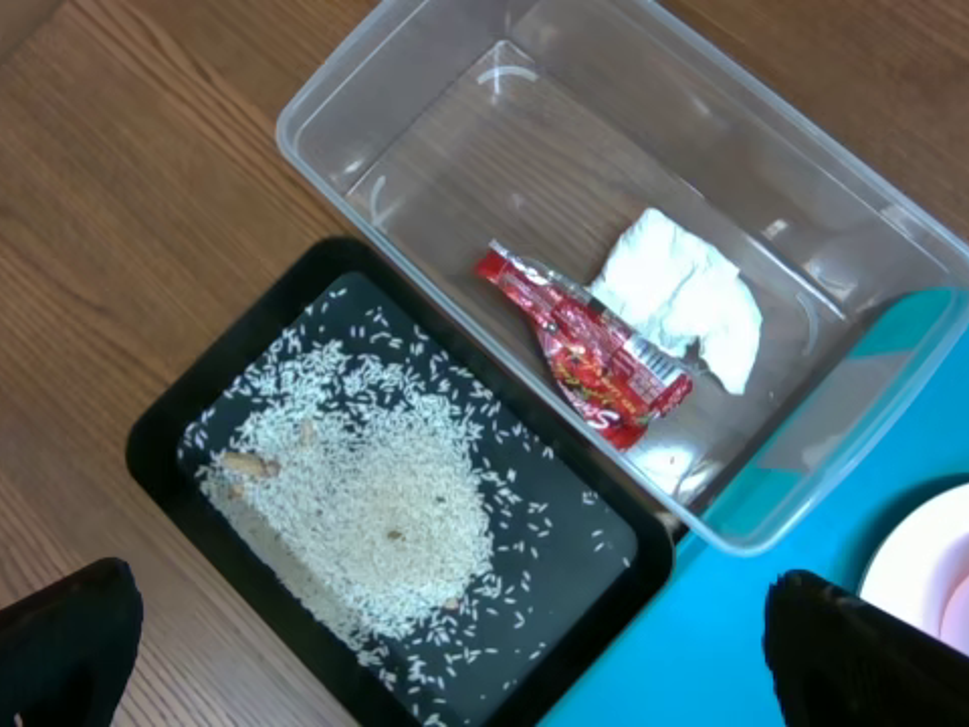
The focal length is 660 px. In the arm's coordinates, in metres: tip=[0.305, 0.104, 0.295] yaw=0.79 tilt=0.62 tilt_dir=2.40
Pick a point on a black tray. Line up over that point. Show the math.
Black tray: pixel (170, 437)
Going straight down, the gripper lands at: (469, 507)
Gap right in the picture ≈ -0.186 m
Gap up in the picture ≈ 0.040 m
Picture right, in the arm's axes = (cos(yaw), sin(yaw)) = (cos(0.79), sin(0.79)) = (0.704, 0.710)
Picture up, in the arm's axes = (-sin(yaw), cos(yaw)) = (-0.710, 0.704)
Move = gap right × picture right + gap up × picture up = -0.186 × (0.704, 0.710) + 0.040 × (-0.710, 0.704) = (-0.159, -0.104) m
Target = tip + move = (0.305, 0.104) + (-0.159, -0.104) = (0.146, 0.000) m
Length of the move = √((-0.159)² + (-0.104)²) = 0.190 m
Lined up before moving (within 0.02 m)? 0.190 ≥ 0.02, so no
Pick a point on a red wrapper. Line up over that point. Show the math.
Red wrapper: pixel (586, 348)
Going straight down, the gripper lands at: (469, 507)
Gap right in the picture ≈ 0.065 m
Gap up in the picture ≈ 0.090 m
Picture right, in the arm's axes = (cos(yaw), sin(yaw)) = (cos(0.79), sin(0.79)) = (0.704, 0.710)
Picture up, in the arm's axes = (-sin(yaw), cos(yaw)) = (-0.710, 0.704)
Move = gap right × picture right + gap up × picture up = 0.065 × (0.704, 0.710) + 0.090 × (-0.710, 0.704) = (-0.018, 0.110) m
Target = tip + move = (0.305, 0.104) + (-0.018, 0.110) = (0.287, 0.214) m
Length of the move = √((-0.018)² + 0.110²) = 0.111 m
Lined up before moving (within 0.02 m)? 0.111 ≥ 0.02, so no
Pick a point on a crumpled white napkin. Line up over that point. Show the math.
Crumpled white napkin: pixel (681, 299)
Going straight down, the gripper lands at: (469, 507)
Gap right in the picture ≈ 0.119 m
Gap up in the picture ≈ 0.118 m
Picture right, in the arm's axes = (cos(yaw), sin(yaw)) = (cos(0.79), sin(0.79)) = (0.704, 0.710)
Picture up, in the arm's axes = (-sin(yaw), cos(yaw)) = (-0.710, 0.704)
Move = gap right × picture right + gap up × picture up = 0.119 × (0.704, 0.710) + 0.118 × (-0.710, 0.704) = (0.000, 0.168) m
Target = tip + move = (0.305, 0.104) + (0.000, 0.168) = (0.305, 0.272) m
Length of the move = √(0.000² + 0.168²) = 0.168 m
Lined up before moving (within 0.02 m)? 0.168 ≥ 0.02, so no
